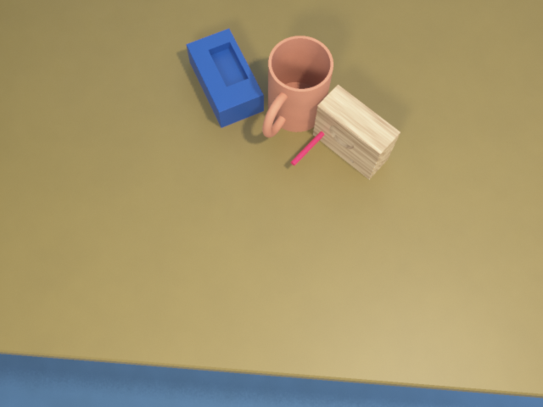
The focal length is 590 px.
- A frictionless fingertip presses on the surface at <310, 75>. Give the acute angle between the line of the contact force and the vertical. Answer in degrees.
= 90
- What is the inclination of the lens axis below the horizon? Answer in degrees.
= 70
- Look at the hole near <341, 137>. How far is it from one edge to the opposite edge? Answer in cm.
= 3.4
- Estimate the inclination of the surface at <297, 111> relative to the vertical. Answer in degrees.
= 0
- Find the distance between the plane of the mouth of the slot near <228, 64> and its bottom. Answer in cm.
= 1.2
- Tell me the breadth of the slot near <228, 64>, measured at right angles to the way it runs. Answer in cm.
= 2.7
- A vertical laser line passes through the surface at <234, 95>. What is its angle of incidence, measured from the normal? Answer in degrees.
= 0
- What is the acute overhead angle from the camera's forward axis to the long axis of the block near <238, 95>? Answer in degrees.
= 27
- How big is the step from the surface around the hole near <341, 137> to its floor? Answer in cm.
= 0.4
